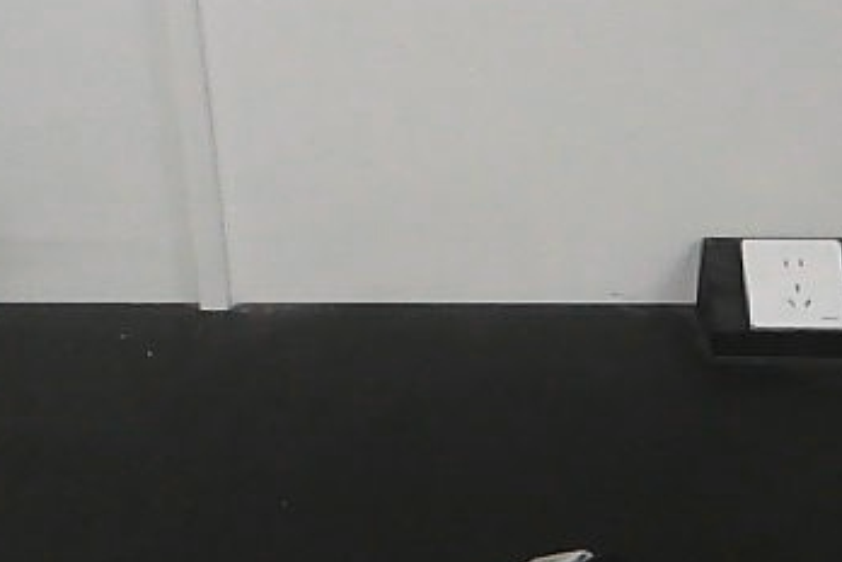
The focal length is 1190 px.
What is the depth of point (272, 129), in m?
1.010
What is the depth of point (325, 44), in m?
0.981
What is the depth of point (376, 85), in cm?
99.3
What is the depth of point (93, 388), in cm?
96.1
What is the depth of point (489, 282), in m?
1.073
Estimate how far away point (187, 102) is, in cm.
98.8
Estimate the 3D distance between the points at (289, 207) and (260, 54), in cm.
13.8
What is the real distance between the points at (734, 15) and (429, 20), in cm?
24.8
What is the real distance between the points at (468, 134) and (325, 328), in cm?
21.0
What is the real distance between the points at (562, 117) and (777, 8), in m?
0.196
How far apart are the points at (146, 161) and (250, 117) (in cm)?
10.3
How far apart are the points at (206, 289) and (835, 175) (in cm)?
56.2
